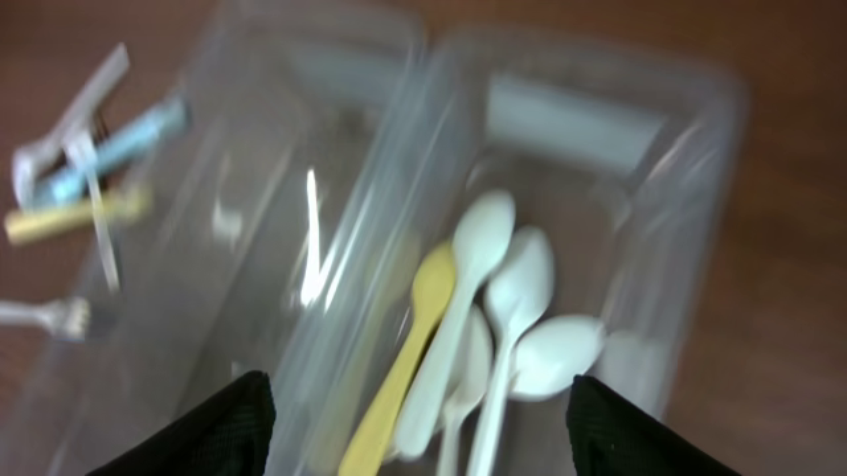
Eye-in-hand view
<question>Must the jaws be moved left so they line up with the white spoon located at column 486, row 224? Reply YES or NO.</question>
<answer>NO.</answer>
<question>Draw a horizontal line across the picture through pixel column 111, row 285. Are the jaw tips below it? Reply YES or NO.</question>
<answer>YES.</answer>
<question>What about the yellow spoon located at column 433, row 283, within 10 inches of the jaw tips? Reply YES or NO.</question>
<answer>YES.</answer>
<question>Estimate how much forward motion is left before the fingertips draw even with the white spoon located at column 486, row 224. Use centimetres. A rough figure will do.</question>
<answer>~15 centimetres.</answer>
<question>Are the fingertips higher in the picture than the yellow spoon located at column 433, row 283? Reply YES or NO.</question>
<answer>NO.</answer>
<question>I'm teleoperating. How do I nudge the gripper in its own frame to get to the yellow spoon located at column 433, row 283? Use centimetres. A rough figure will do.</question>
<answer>1 centimetre to the right; 6 centimetres down; 14 centimetres forward.</answer>
